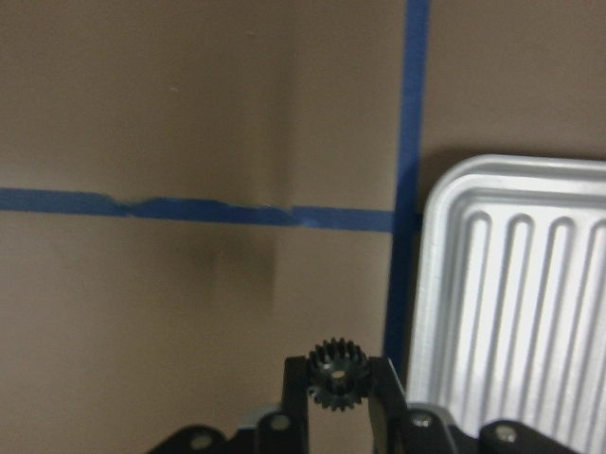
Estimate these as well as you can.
> Do you know how wide the small black bearing gear is (inches)? Just the number.
0.8
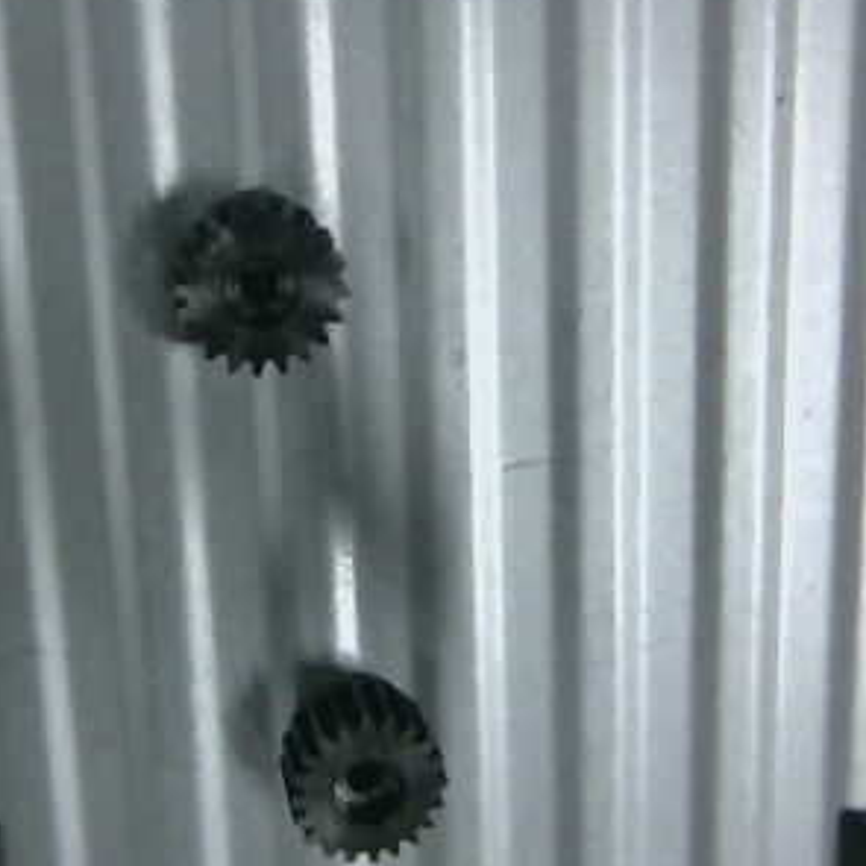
> Do you know how wide the bearing gear near (359, 758) is (inches)? Just the number.
0.8
